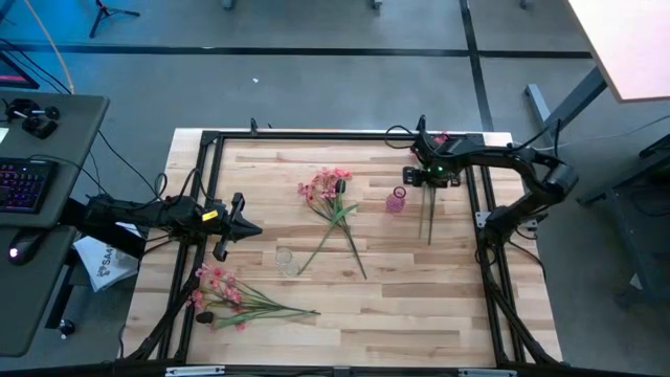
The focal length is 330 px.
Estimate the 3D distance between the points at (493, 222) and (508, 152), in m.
0.243
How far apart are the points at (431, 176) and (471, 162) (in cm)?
16.1
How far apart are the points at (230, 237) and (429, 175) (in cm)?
58.5
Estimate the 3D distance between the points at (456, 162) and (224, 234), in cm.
61.6
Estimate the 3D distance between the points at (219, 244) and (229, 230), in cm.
4.5
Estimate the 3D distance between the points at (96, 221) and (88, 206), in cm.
5.5
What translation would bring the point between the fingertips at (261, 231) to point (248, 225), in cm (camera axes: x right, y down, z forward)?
-3.2, -1.7, -0.5
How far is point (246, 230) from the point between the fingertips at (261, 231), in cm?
3.7
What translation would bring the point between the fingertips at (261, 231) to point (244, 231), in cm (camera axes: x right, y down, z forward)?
-4.0, -0.2, -1.6
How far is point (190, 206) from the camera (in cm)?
78.9
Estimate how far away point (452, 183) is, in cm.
102.5
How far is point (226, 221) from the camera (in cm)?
88.3
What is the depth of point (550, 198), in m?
0.685
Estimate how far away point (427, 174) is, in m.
0.997
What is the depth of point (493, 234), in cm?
92.2
